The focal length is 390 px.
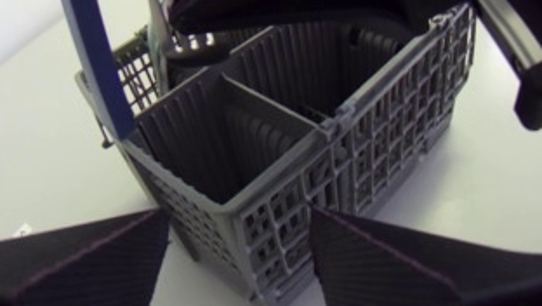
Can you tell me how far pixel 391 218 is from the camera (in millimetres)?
253

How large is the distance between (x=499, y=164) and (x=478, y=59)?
13.6 centimetres

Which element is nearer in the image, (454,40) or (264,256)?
(264,256)

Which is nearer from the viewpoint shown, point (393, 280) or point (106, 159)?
point (393, 280)

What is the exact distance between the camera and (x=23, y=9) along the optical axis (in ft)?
1.82

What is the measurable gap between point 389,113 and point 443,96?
0.08 metres

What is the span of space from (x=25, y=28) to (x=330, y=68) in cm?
57.6

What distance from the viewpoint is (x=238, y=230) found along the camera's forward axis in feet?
0.51

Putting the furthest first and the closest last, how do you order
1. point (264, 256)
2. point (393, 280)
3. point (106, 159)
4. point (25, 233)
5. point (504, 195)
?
point (106, 159) → point (25, 233) → point (504, 195) → point (264, 256) → point (393, 280)

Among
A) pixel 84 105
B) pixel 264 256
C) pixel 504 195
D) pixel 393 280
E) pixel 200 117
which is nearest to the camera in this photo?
pixel 393 280

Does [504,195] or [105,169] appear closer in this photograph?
[504,195]

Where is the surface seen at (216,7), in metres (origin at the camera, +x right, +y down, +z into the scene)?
(-0.017, -0.045, 0.115)

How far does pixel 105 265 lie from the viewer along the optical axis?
66 mm

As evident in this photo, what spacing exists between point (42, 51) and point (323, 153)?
0.55 m

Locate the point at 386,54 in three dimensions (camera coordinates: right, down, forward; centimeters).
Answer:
(7.7, -6.3, 24.7)

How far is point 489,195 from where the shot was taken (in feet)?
0.81

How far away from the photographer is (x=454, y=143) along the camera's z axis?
11.20 inches

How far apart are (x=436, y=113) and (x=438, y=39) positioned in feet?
0.20

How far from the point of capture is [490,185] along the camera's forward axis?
0.25m

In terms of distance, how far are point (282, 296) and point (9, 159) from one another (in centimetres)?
33.0

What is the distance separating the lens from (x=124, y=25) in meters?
0.53

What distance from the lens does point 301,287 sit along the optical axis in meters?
0.22

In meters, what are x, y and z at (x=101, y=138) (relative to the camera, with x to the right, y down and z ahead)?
(-0.163, -0.012, 0.356)
